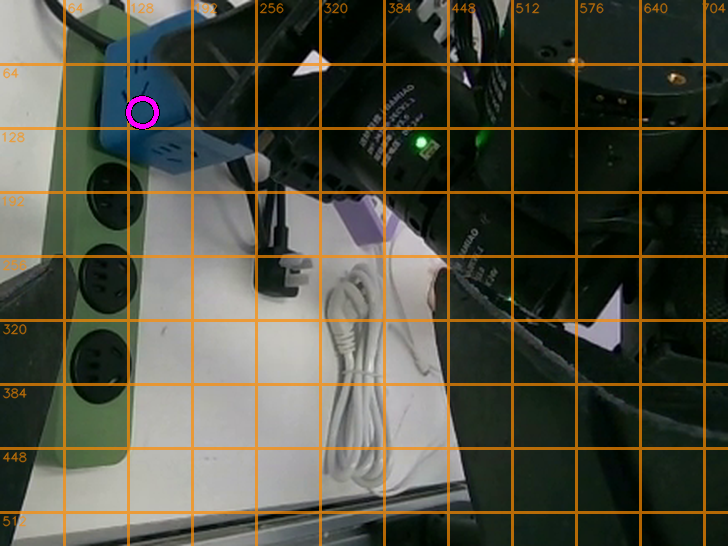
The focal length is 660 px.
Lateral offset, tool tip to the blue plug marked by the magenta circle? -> Best guess: 6.5 cm left.
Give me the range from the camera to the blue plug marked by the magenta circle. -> It's about 33.3 cm away.
